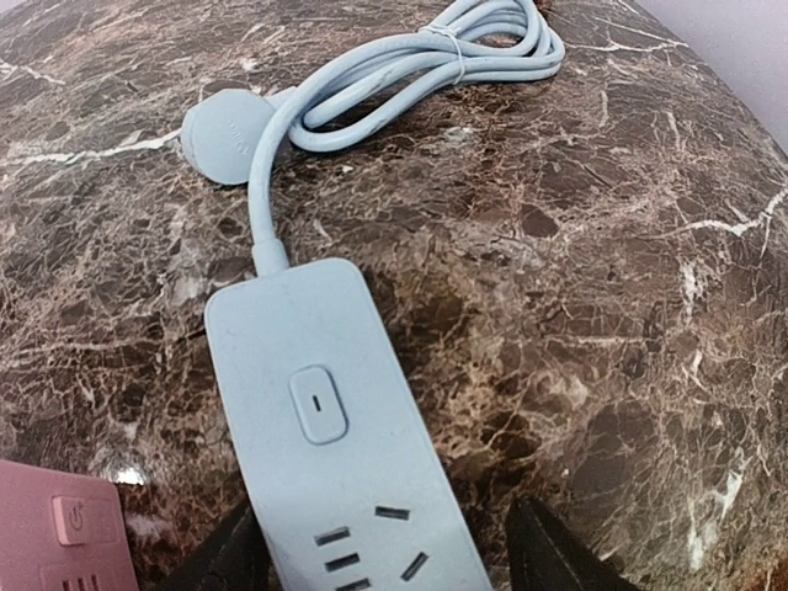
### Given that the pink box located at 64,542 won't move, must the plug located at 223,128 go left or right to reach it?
left

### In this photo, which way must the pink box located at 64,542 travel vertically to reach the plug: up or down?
up

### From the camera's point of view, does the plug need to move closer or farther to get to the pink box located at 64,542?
closer

